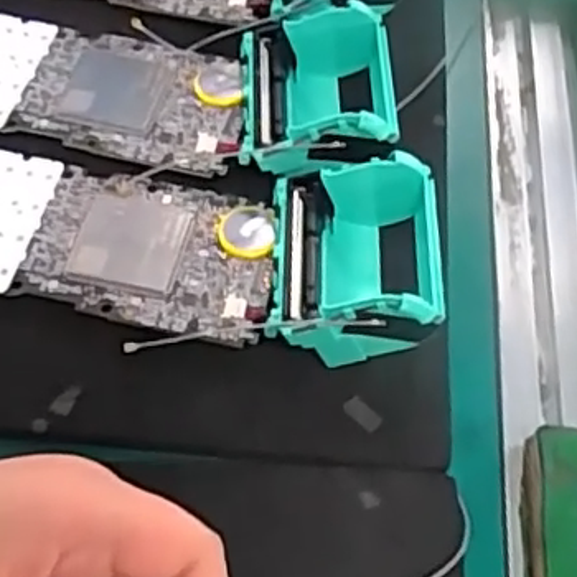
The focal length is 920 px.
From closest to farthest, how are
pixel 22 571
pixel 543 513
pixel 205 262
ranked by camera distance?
pixel 22 571 → pixel 543 513 → pixel 205 262

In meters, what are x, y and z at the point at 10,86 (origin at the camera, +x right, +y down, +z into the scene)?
(-0.121, -0.088, 0.397)

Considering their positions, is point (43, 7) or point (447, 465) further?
point (43, 7)

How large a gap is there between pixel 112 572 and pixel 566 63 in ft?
1.126

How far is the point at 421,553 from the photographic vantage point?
0.319 m

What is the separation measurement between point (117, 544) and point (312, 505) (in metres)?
0.105

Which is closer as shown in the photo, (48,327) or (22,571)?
(22,571)

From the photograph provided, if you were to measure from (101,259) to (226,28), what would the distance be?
132mm

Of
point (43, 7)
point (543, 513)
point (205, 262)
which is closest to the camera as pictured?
point (543, 513)

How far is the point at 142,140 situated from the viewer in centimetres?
38.2

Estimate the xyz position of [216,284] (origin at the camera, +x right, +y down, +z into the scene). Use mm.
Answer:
(-28, -2, 354)

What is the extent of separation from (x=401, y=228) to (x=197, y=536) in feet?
0.567

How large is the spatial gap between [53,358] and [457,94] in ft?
0.711

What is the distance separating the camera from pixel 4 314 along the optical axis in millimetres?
350

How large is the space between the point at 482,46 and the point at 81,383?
25.5 centimetres

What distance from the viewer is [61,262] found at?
0.354 meters

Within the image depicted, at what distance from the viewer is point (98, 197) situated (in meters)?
0.372

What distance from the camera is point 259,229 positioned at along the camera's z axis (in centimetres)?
36.9

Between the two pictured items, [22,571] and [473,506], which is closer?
[22,571]

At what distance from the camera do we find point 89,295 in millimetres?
346

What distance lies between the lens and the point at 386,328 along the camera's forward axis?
1.069ft

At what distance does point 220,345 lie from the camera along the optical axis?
1.121 feet

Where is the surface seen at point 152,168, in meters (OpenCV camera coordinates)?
(-0.056, -0.049, 0.378)
